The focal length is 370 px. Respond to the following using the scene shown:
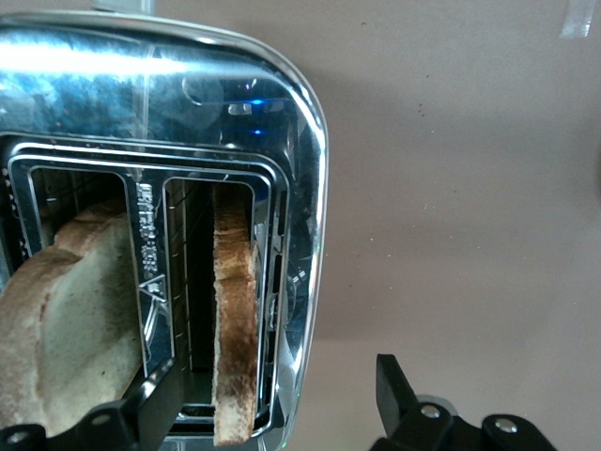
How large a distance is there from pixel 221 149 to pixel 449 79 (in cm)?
25.0

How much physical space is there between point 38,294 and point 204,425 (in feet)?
0.405

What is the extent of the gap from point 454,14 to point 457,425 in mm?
303

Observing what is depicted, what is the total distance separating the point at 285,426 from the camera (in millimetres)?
215

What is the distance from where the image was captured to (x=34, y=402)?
0.132 m

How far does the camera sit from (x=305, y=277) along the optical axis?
0.550ft

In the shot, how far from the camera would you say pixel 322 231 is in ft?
0.537

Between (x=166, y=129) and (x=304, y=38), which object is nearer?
(x=166, y=129)

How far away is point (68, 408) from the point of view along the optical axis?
0.493 feet

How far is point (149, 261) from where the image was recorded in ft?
0.519

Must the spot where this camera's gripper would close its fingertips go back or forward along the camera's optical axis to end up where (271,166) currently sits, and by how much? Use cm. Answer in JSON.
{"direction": "back", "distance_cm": 2.1}

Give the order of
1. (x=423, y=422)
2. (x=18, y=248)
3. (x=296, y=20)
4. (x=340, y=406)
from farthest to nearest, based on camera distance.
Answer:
1. (x=340, y=406)
2. (x=296, y=20)
3. (x=18, y=248)
4. (x=423, y=422)

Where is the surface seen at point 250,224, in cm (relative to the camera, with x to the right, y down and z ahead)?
(-2.4, -0.2, 16.4)

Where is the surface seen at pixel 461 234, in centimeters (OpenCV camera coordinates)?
(16.1, 0.5, 37.0)

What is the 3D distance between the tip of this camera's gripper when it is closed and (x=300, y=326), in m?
0.023

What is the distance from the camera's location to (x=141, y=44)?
0.404ft

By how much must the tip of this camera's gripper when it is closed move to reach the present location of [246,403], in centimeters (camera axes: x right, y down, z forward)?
(-1.3, 0.8, -1.8)

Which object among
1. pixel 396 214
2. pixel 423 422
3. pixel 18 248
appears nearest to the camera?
pixel 423 422

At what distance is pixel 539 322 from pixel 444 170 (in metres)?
0.234

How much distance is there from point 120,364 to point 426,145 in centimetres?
29.1

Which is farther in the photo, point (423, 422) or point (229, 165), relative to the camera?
point (229, 165)

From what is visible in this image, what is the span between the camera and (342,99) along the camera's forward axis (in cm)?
31.0

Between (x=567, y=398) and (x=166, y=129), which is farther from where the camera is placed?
(x=567, y=398)

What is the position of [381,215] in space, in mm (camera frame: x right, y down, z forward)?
(76, -14, 356)

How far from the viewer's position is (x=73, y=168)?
14.0cm

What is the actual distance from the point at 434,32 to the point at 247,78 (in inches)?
9.13

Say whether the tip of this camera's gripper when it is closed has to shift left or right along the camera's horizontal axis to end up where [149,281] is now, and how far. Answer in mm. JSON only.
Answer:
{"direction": "left", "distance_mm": 59}
